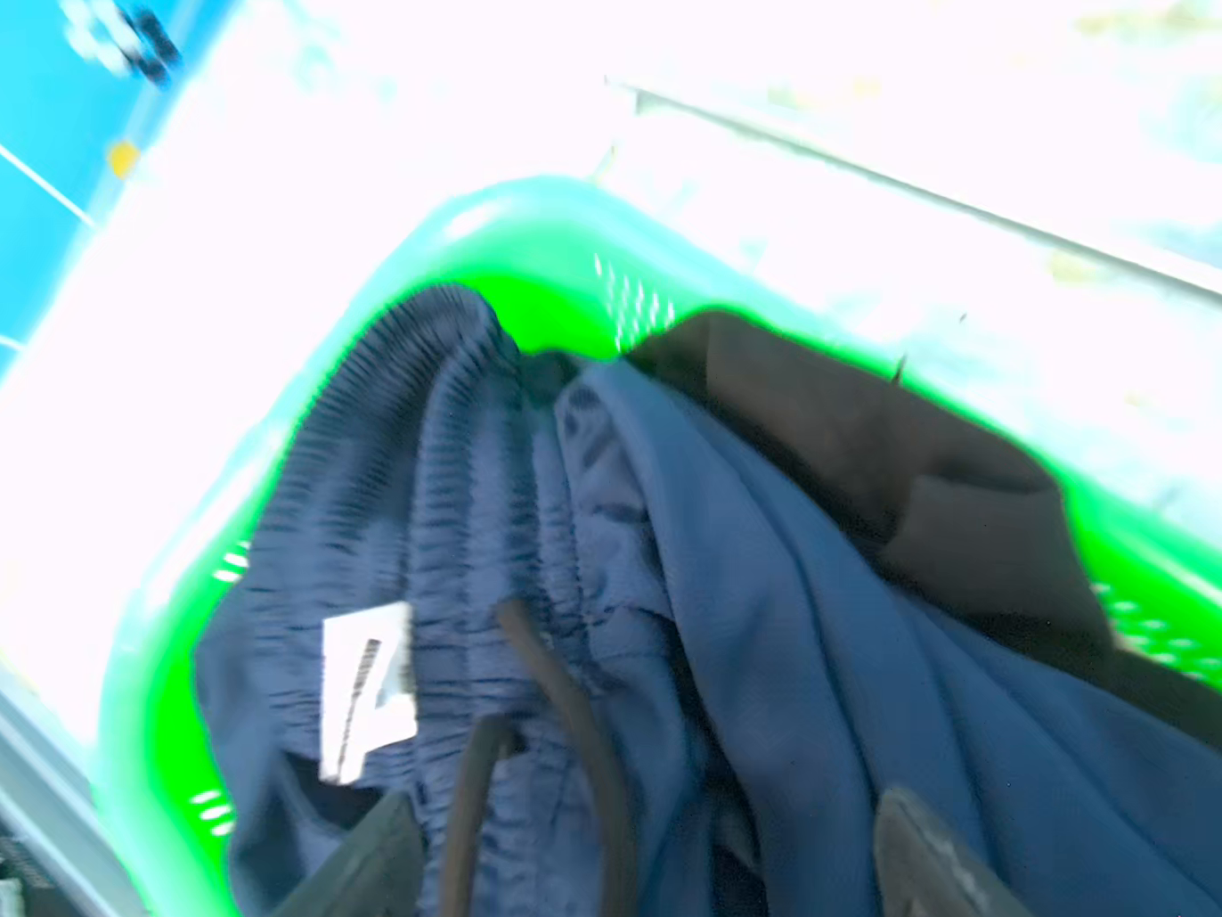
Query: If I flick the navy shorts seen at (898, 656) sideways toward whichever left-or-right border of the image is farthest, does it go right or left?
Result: Left
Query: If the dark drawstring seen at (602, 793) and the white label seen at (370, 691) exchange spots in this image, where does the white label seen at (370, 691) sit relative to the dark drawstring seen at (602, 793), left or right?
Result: Right
